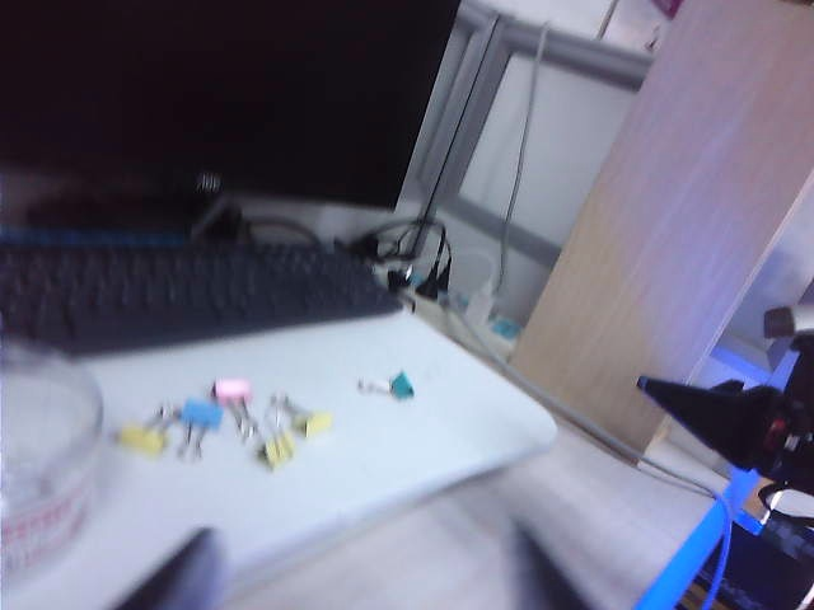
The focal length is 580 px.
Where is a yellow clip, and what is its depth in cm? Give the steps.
Location: (148, 441)
Edge pixels: (120, 433), (164, 446)
Size in the image = √((164 - 120)² + (446 - 433)²) = 46 px
Physical size ≈ 2.7 cm
Distance from the camera = focal length × physical size / size in the image = 580 × 2.7 / 46 = 34.0 cm
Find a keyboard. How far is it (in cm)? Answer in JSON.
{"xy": [80, 299], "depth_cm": 43.1}
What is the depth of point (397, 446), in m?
0.451
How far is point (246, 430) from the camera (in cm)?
40.4
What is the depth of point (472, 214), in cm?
96.4
